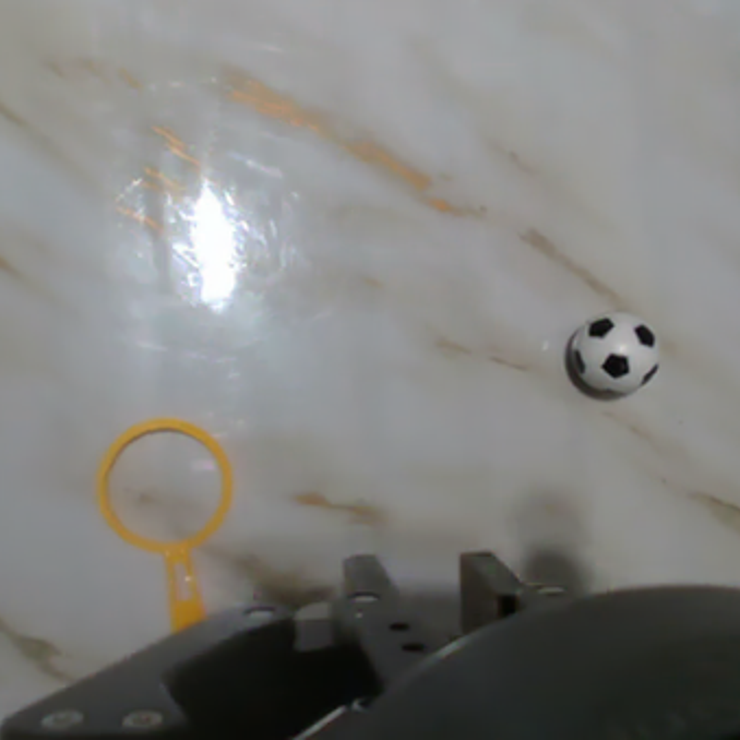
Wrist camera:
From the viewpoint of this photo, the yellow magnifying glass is 0.436m away.
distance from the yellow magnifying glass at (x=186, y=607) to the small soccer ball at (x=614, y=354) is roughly 0.214m
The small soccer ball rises 0.034m from the table.
